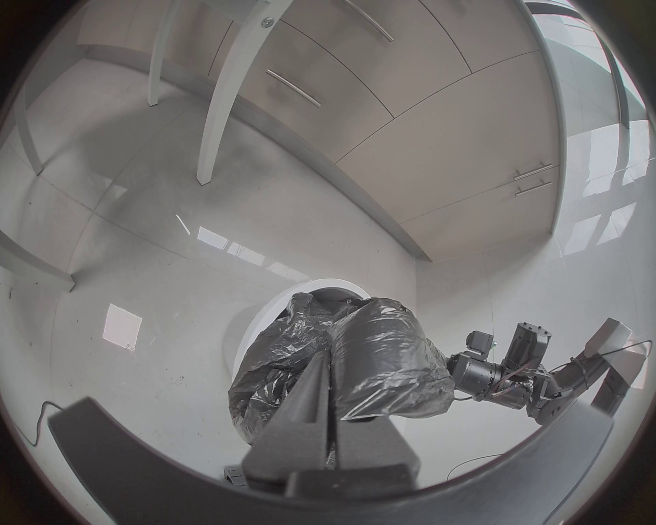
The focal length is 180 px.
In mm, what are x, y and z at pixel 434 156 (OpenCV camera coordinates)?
(300, -300, 406)

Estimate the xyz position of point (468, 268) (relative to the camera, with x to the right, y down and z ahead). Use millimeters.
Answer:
(714, 27, 757)

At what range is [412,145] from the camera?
399 millimetres

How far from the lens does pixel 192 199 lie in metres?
0.322

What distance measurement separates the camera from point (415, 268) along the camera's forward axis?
39.20 inches

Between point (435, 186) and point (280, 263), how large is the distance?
0.538 m

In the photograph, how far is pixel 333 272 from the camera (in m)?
0.566

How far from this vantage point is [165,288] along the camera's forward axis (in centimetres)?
25.9

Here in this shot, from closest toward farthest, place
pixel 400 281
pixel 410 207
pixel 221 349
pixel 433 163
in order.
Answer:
pixel 221 349, pixel 433 163, pixel 410 207, pixel 400 281

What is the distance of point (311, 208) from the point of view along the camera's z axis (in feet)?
1.826

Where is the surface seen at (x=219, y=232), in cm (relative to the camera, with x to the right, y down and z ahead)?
(-24.3, -6.8, 35.5)

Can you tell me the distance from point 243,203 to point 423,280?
95.7cm

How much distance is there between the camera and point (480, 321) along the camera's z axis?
62.9 cm

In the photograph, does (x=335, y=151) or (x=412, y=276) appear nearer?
(x=335, y=151)

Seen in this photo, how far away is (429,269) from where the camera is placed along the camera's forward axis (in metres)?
0.930

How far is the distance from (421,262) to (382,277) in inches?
16.00

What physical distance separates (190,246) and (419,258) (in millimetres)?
1087

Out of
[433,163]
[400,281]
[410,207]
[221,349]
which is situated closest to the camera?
[221,349]

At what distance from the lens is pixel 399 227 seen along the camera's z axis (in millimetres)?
800

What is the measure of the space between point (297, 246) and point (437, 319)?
78.7 cm

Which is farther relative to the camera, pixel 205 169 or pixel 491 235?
pixel 491 235

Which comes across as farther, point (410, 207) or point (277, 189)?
point (410, 207)

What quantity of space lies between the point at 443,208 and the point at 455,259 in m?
0.408
